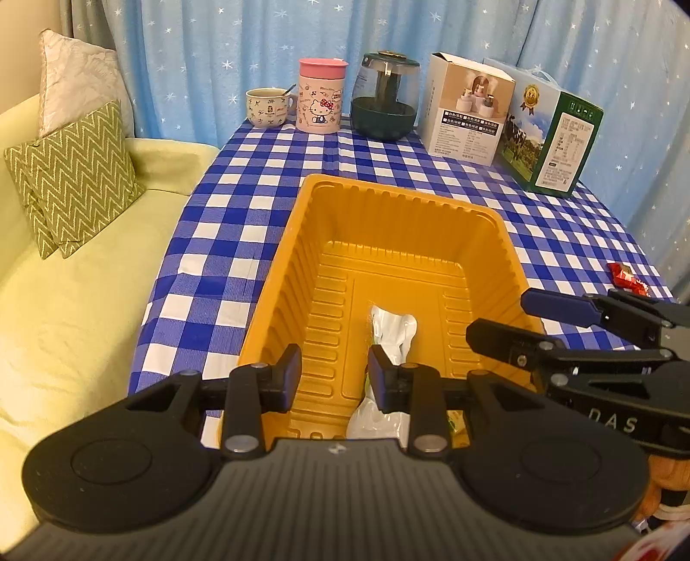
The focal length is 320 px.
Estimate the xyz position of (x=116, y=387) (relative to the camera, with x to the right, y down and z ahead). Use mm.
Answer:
(-479, 250, 547)

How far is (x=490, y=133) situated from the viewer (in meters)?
0.51

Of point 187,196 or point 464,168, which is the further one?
point 187,196

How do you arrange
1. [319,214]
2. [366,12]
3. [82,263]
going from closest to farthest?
[319,214] < [366,12] < [82,263]

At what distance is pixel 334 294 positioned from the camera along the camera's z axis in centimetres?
30.0

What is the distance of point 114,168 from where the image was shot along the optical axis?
0.80 metres

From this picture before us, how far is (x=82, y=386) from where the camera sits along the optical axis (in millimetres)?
489

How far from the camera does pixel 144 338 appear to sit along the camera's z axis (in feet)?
0.81

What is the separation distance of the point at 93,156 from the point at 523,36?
1241mm

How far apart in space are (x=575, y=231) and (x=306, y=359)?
48.6 cm

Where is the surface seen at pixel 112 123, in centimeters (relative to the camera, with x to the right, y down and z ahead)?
(-70.3, -47.0, 74.6)

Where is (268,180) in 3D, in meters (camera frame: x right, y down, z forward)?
(-0.093, -0.127, 0.423)

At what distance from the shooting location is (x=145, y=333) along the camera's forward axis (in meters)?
0.25

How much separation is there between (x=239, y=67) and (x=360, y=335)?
876 mm

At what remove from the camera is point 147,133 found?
99.4cm

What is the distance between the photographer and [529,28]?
0.52 m

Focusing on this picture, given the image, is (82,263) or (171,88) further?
(171,88)

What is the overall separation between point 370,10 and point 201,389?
0.87 metres

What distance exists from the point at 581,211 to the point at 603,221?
0.205 feet

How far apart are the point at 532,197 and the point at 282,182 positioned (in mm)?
431

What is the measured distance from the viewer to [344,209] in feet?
1.08

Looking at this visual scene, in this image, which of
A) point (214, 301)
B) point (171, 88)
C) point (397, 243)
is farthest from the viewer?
point (171, 88)
